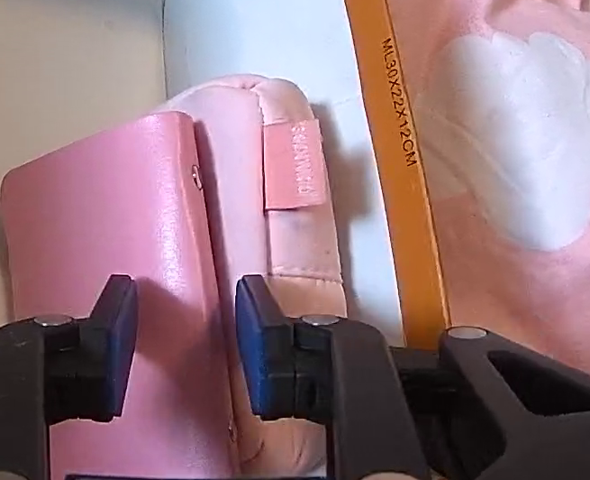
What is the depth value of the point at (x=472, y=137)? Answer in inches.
12.7 inches
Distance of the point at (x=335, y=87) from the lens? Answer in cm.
21.6 centimeters
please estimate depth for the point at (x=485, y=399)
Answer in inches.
3.3 inches
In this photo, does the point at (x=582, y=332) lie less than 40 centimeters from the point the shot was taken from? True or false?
true
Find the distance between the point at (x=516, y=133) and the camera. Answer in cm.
32.0 centimeters
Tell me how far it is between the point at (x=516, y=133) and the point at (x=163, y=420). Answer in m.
0.234 meters
